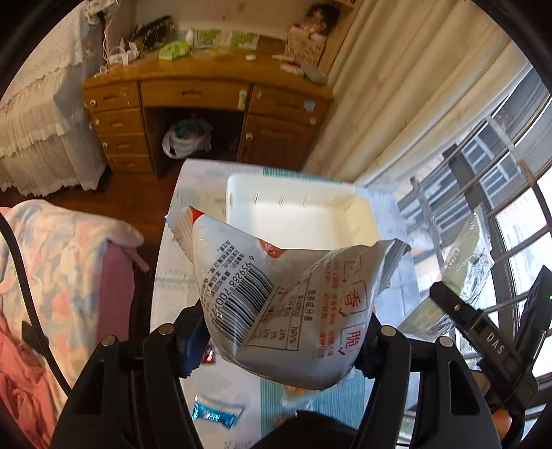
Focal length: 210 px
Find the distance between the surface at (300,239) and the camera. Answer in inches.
18.4 in.
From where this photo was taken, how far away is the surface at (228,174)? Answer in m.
0.500 m.
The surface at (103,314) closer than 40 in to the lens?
Yes.
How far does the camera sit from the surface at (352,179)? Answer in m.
0.609 m.
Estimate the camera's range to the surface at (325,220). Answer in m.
0.509 m.
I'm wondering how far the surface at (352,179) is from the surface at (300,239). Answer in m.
0.291 m.
